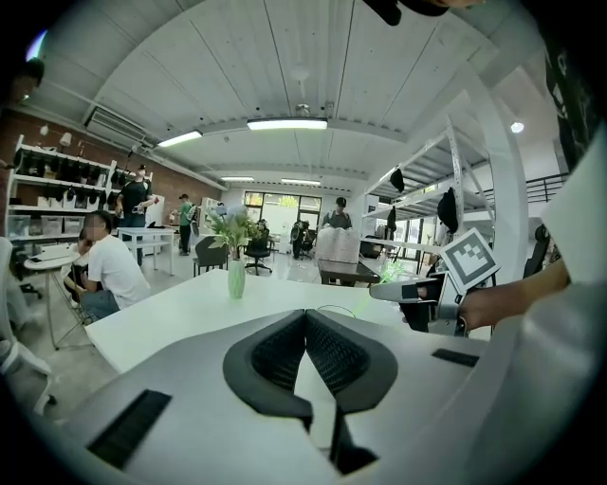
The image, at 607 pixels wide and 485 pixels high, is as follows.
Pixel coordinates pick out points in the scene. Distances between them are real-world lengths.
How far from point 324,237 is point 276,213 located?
3.64m

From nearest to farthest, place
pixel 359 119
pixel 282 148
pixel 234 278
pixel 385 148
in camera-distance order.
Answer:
1. pixel 234 278
2. pixel 359 119
3. pixel 385 148
4. pixel 282 148

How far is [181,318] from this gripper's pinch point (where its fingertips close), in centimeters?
43.8

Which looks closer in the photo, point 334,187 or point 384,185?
point 384,185

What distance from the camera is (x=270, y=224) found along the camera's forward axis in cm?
559.8

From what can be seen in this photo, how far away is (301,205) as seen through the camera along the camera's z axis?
5.42 metres

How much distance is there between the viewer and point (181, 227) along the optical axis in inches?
146.58

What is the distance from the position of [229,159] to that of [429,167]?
18.193 feet

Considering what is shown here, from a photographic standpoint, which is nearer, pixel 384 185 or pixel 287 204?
pixel 384 185

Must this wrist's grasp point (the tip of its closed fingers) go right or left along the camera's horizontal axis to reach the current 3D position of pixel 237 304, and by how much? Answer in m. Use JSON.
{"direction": "left", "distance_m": 0.244}

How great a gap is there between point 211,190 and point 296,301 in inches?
260.89

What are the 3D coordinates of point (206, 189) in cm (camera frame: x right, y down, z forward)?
(-411.3, -217.1, 513.9)

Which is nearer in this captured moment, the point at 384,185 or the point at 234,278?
the point at 234,278

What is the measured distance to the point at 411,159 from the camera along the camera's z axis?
1.33 metres

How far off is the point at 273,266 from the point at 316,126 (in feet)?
11.81

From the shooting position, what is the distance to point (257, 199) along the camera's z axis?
5423 millimetres

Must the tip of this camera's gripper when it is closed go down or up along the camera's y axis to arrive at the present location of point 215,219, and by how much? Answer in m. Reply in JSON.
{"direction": "up", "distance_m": 0.127}

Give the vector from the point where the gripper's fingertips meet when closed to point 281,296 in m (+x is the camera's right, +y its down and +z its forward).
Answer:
(-0.108, 0.180, 0.477)

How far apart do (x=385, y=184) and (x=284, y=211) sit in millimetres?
4004

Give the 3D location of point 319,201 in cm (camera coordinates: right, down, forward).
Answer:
(55.7, -155.0, 536.3)

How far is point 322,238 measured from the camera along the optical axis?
2.38m

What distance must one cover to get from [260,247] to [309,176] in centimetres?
324.3

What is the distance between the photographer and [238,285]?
18.36 inches

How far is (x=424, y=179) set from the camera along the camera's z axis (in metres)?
1.68

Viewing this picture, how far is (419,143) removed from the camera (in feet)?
6.17

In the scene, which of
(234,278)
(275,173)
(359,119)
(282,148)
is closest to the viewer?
(234,278)

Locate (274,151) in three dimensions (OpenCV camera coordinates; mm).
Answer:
(-900, -2725, 3845)
